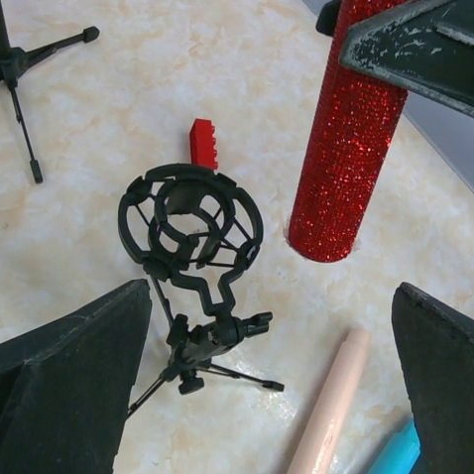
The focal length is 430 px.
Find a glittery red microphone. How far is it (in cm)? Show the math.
Position in the image: (360, 101)
Edge pixels: (313, 119), (391, 137)
Span in the image = √((391 − 313)² + (137 − 119)²) = 80 px
Physical span ≈ 3.7 cm
Depth = focal length × physical span / span in the image = 430 × 3.7 / 80 = 19.9 cm
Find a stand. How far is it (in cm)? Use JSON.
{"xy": [4, 61], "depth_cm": 41.7}
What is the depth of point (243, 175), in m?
0.527
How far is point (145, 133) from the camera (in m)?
0.498
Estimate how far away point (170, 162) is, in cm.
49.7
